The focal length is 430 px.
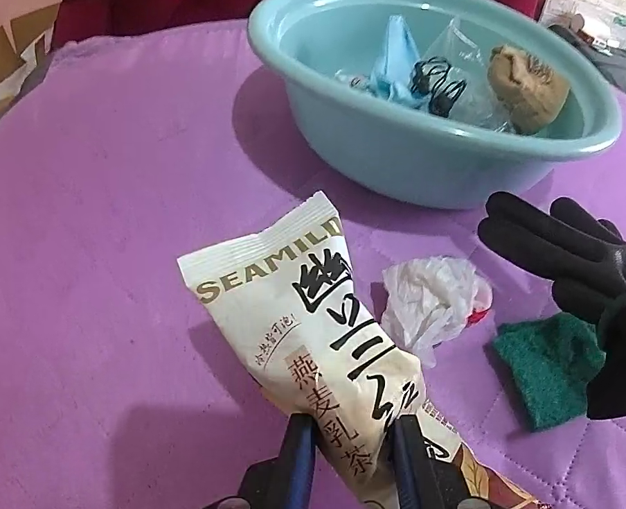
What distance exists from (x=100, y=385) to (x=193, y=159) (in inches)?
6.80

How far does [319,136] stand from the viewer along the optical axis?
0.867ft

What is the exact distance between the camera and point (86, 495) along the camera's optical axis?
0.538 feet

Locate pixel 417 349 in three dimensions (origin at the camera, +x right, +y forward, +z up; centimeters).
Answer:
(5.6, 21.8, -5.0)

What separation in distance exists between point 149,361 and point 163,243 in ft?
0.256

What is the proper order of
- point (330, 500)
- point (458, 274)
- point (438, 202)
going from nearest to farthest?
point (330, 500) < point (458, 274) < point (438, 202)

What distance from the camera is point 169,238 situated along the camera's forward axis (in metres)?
0.257

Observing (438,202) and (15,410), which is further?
(438,202)

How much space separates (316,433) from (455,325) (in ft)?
0.390

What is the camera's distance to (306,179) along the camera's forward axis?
295 millimetres

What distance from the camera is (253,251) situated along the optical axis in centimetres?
13.8

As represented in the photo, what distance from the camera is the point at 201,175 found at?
29.1 cm

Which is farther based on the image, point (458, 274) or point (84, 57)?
point (84, 57)

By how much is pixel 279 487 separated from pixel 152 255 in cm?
19.6

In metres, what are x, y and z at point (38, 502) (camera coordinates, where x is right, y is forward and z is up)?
(-0.145, 0.157, -0.117)

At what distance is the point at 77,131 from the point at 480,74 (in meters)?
0.336

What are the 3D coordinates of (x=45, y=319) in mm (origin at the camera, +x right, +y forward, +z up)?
(-161, 217, -32)

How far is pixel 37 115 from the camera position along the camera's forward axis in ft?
1.090

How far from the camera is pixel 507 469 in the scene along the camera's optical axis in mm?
183

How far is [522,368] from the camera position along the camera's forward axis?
20.4 cm

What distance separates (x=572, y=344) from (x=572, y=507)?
0.316 feet

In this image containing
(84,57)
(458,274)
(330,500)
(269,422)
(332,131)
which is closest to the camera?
(330,500)

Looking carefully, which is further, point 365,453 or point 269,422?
point 269,422
